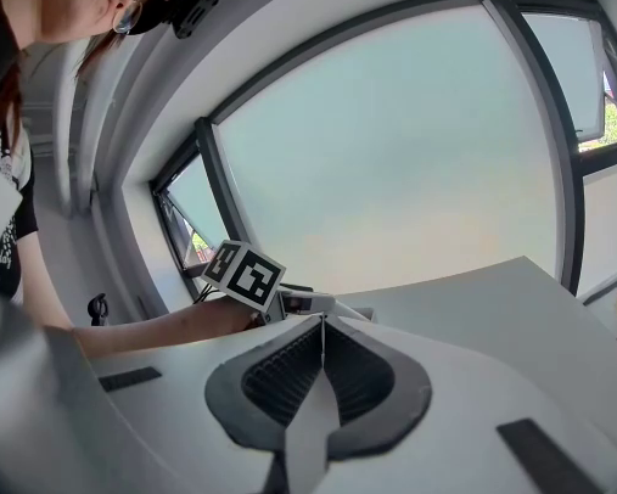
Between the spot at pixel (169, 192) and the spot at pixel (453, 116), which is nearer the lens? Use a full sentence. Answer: Looking at the spot at pixel (453, 116) and the spot at pixel (169, 192), the camera sits closer to the spot at pixel (453, 116).
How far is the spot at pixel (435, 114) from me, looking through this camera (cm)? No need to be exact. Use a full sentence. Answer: The camera is separated from the spot at pixel (435, 114) by 52 centimeters.
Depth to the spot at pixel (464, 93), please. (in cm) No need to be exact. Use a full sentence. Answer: Measured from the camera, the spot at pixel (464, 93) is 43 centimeters away.
